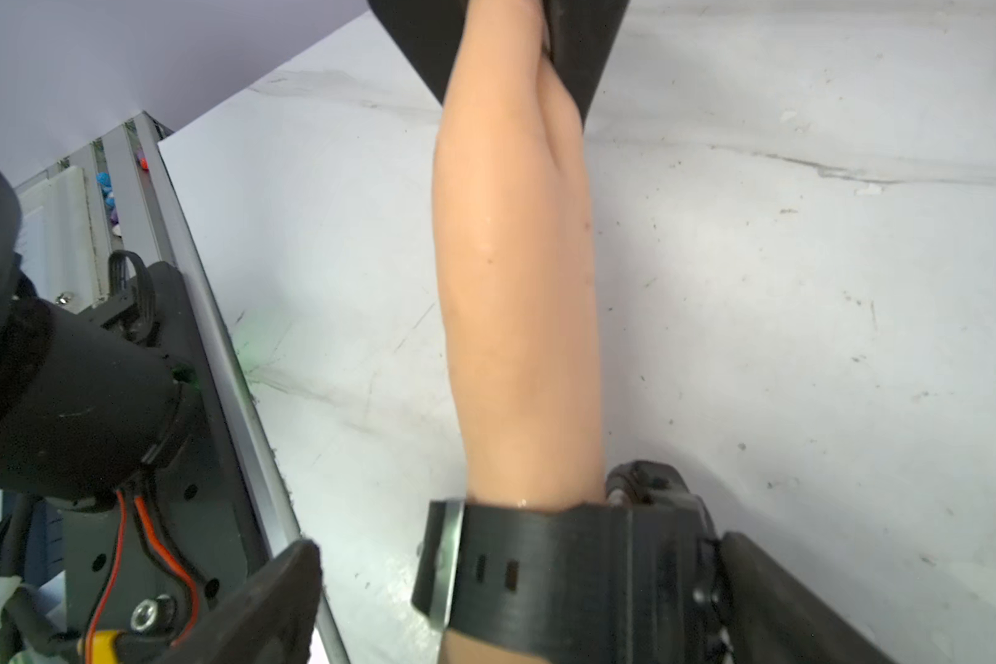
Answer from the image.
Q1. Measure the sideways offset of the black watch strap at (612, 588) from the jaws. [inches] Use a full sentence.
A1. Relative to the jaws, the side-to-side position of the black watch strap at (612, 588) is 0.7 inches to the right.

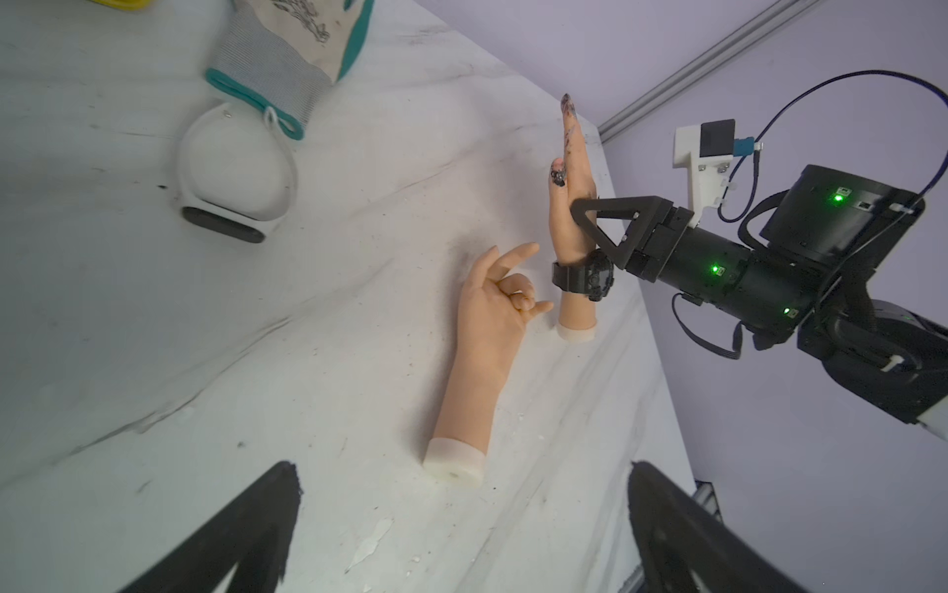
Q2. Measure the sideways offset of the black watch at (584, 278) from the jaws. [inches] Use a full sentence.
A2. Relative to the jaws, the side-to-side position of the black watch at (584, 278) is 5.2 inches to the right.

